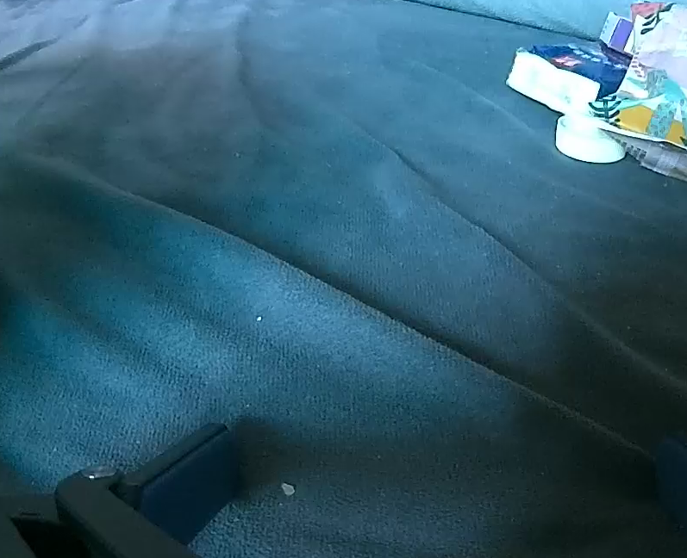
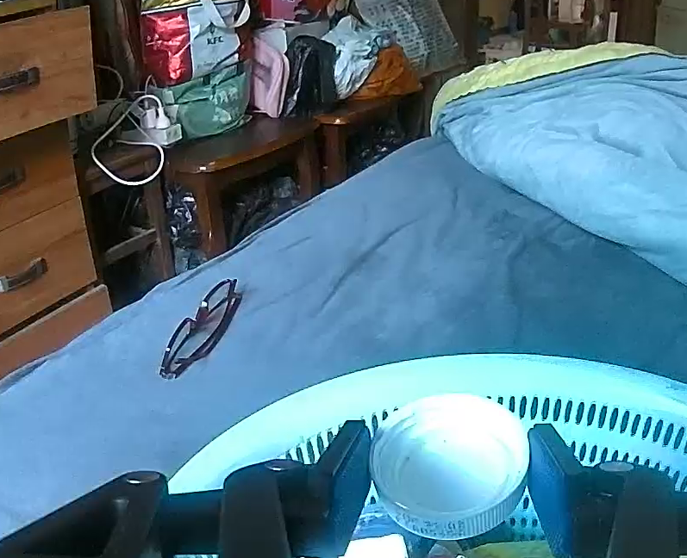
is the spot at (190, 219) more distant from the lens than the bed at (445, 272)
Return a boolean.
True
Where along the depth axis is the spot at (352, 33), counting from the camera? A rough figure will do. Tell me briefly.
1774 millimeters or so.
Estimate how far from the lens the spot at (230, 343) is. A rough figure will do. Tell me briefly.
Depth: 596 millimeters.
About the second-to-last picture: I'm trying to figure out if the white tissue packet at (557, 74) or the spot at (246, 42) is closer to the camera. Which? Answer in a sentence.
That would be the white tissue packet at (557, 74).
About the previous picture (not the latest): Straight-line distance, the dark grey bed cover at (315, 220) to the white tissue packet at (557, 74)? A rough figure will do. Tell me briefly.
About 132 millimeters, straight-line.
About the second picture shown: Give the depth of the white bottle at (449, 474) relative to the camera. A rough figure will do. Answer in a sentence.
I'd estimate 133 millimeters.
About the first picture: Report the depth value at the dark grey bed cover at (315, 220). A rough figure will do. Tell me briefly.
232 millimeters, roughly.
